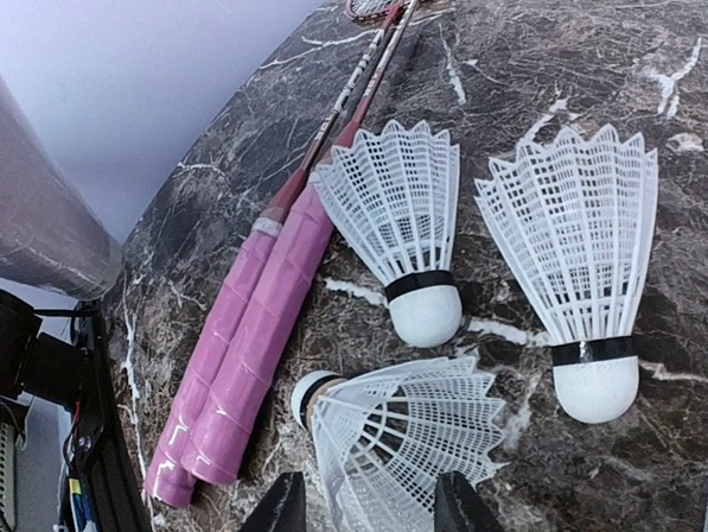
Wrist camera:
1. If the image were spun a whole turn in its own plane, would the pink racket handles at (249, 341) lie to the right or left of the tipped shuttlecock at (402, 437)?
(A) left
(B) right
(A) left
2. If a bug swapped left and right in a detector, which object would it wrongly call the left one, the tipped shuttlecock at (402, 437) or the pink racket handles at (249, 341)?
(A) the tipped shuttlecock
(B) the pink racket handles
(A) the tipped shuttlecock
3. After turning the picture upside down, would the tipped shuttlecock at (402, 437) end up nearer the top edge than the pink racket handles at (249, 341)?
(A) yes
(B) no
(A) yes
